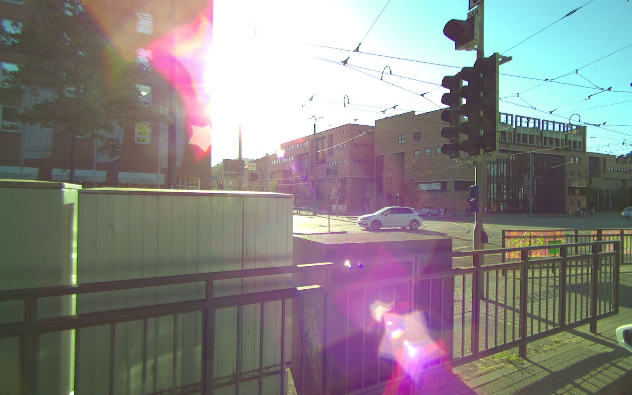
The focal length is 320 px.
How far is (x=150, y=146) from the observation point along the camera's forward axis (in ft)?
83.7

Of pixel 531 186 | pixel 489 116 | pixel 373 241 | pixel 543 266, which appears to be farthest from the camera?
pixel 531 186

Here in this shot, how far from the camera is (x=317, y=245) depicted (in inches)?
467

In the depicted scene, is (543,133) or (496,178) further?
(543,133)

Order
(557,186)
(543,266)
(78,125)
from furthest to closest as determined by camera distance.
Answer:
(557,186) → (78,125) → (543,266)

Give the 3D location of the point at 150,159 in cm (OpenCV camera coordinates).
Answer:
(-1320, -304, 2548)

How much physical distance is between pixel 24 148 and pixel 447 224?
27.0 metres

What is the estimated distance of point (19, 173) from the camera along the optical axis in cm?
2134

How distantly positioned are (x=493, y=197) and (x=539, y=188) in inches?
407

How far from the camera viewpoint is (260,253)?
9784 mm

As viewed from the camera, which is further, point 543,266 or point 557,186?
point 557,186

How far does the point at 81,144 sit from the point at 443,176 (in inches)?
2281

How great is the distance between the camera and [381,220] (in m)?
20.8

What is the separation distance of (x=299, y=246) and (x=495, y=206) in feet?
212

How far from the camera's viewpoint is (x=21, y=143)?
18159 millimetres

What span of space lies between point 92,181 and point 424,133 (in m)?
59.2

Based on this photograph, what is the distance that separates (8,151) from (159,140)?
32.5ft

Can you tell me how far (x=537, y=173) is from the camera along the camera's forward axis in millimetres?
66192

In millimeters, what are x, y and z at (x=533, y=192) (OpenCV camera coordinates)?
(43698, -1538, 65878)

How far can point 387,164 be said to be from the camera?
78.9 m

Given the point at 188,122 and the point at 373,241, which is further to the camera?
the point at 188,122

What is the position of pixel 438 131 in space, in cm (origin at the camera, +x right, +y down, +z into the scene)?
(199, -109, 535)

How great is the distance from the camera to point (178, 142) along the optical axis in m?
22.1
